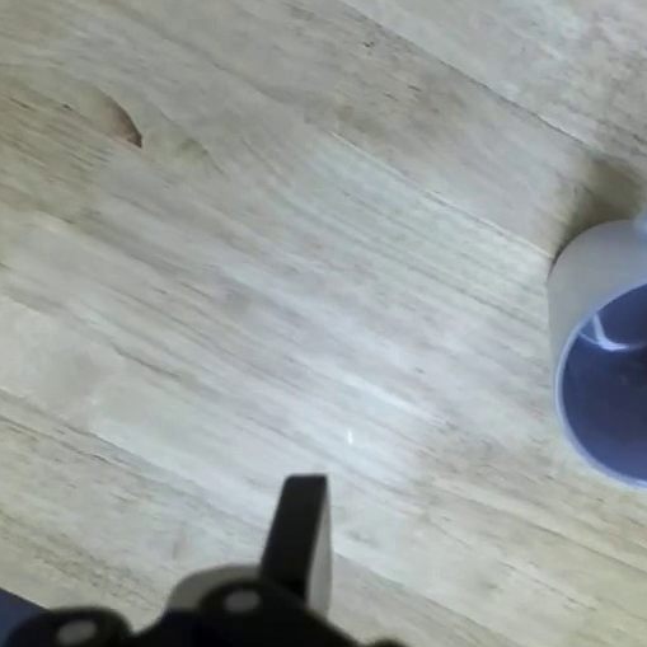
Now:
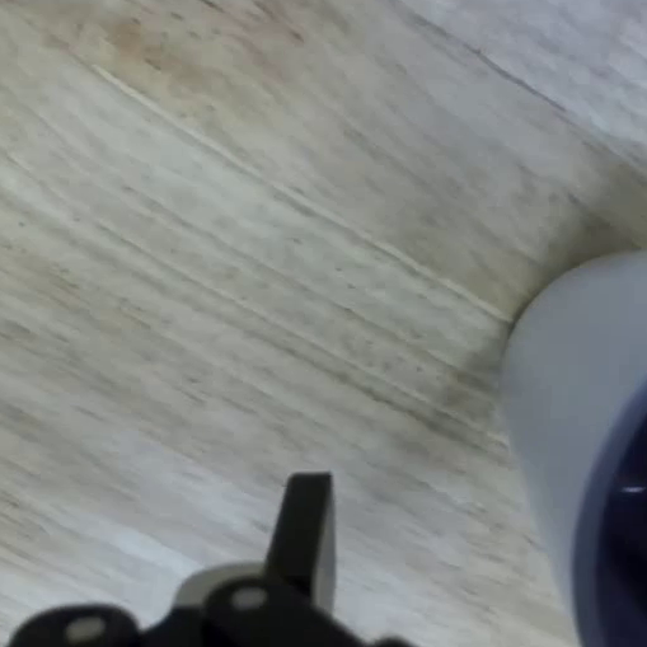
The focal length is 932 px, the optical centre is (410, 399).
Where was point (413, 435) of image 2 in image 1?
[500, 320]
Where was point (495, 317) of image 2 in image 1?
[544, 255]
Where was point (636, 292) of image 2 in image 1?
[596, 268]
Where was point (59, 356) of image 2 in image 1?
[313, 283]
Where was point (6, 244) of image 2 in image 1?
[286, 225]
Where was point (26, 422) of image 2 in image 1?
[296, 317]
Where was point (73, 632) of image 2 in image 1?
on the gripper
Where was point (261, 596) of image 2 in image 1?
on the gripper
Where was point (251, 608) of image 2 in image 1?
on the gripper
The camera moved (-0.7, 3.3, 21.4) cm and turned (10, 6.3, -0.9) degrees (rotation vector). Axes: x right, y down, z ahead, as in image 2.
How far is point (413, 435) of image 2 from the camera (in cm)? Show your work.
Match in image 1: (500, 320)
Lens distortion: small
With the camera's turn undone = (500, 320) rotated by (-10, -6.3, 0.9) degrees = (397, 484)
Shift in y = 484 - 435 = 49 px
Pixels from centre = 484 - 399 = 85 px
Depth = (focal length * move down - pixels from centre * move ahead) / shift = (932 * 3.3 - 85 * 21.4) / 49 = (3075.6 - 1819) / 49 = 1256.6 / 49 = 25.6 cm
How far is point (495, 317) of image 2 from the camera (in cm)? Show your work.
Match in image 1: (544, 255)
Lens distortion: small
With the camera's turn undone = (544, 255) rotated by (-10, -6.3, 0.9) degrees = (440, 421)
Shift in y = 421 - 317 = 104 px
Pixels from centre = 421 - 399 = 22 px
Depth = (focal length * move down - pixels from centre * move ahead) / shift = (932 * 3.3 - 22 * 21.4) / 104 = (3075.6 - 470.8) / 104 = 2604.8 / 104 = 25.0 cm
